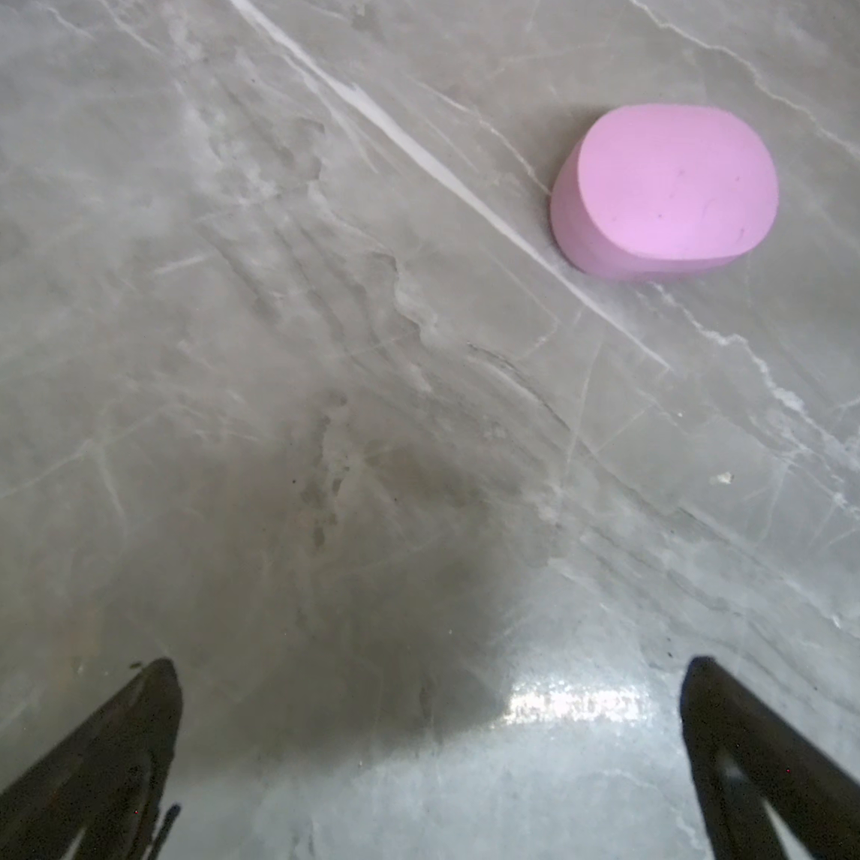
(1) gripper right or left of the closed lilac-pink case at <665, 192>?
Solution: left
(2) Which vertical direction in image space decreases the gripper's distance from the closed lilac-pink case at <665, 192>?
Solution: up
